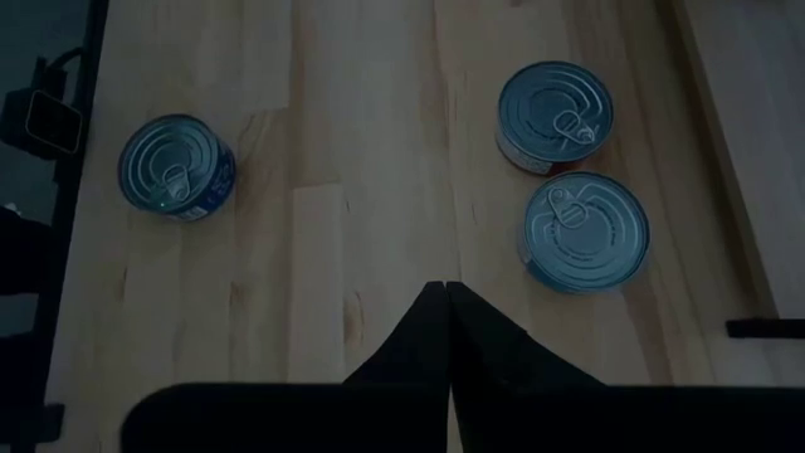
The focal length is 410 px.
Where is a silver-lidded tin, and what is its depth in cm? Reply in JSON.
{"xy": [555, 105], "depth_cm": 30.9}
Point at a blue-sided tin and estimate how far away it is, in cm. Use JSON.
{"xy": [177, 159], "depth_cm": 32.8}
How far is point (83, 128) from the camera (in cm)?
37.3
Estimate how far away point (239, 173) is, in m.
0.353
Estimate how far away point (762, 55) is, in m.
0.292
